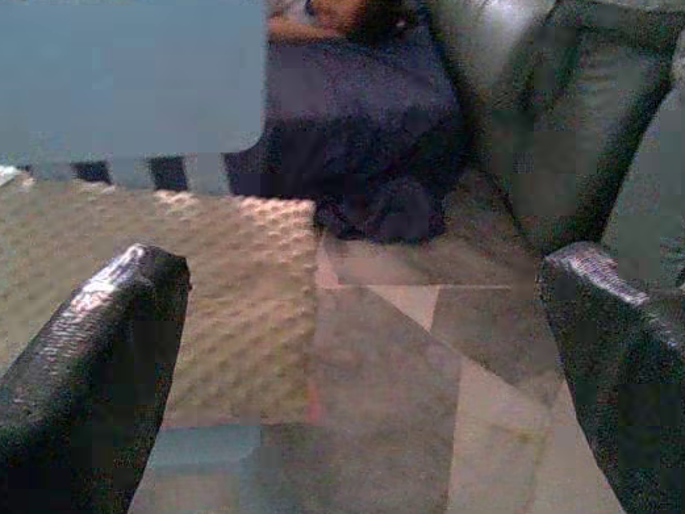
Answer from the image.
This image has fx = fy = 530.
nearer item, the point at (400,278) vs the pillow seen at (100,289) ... The pillow seen at (100,289)
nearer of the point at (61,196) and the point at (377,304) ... The point at (61,196)
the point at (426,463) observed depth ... 33.1 inches
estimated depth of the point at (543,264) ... 4.1 inches
